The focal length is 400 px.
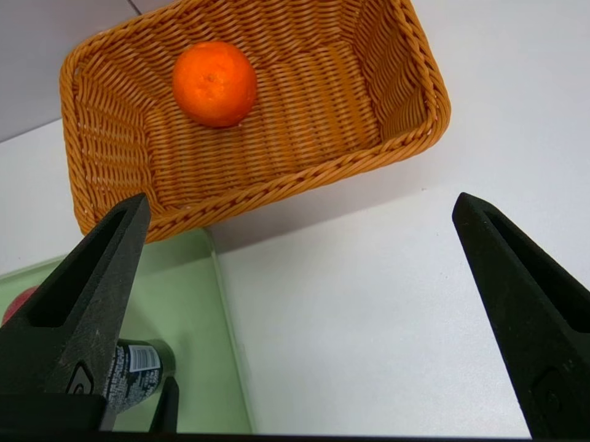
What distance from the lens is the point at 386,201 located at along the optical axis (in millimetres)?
362

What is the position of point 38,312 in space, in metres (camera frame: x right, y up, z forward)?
(-0.050, -0.018, 0.073)

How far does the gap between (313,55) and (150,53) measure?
0.504 feet

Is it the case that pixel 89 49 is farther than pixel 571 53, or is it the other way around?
pixel 571 53

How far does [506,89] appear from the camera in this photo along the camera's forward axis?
36.7 centimetres

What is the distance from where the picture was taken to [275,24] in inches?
14.17

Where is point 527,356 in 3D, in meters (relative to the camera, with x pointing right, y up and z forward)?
(0.048, -0.028, 0.085)

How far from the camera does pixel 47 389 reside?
0.059m

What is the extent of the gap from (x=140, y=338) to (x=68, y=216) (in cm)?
15.8

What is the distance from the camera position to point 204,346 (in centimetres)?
35.8

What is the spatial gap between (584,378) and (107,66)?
0.400 metres

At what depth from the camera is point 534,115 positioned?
1.175 feet

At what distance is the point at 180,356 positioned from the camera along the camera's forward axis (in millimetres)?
359

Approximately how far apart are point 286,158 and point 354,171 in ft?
0.345

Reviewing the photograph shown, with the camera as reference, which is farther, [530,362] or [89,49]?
[89,49]

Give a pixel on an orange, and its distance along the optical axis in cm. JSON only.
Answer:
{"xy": [215, 84], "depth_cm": 31.8}

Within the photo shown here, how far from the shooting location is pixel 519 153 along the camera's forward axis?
35.3 centimetres
